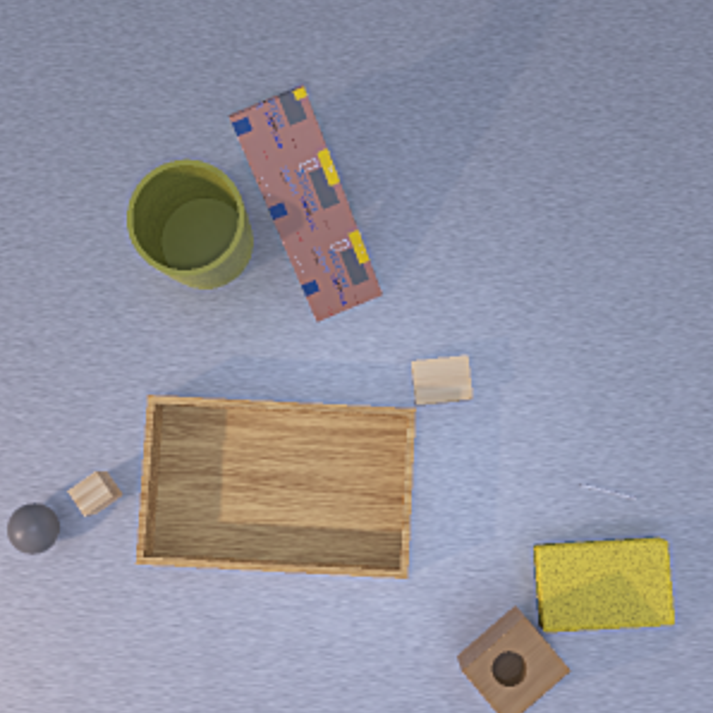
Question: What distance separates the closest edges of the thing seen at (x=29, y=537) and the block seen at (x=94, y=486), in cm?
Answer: 2.3 cm.

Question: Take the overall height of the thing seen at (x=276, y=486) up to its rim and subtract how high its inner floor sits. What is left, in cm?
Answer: 3.7 cm.

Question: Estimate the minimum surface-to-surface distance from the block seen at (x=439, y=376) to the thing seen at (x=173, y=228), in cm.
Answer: 16.5 cm.

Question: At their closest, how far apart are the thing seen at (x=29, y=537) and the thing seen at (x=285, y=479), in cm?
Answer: 7.1 cm.

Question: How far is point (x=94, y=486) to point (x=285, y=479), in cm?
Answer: 15.8 cm.

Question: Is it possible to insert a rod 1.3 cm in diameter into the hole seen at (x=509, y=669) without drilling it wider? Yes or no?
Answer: Yes.

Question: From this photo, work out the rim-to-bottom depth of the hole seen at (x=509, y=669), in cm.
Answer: 3.2 cm.

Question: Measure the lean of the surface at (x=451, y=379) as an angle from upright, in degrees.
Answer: 90°.

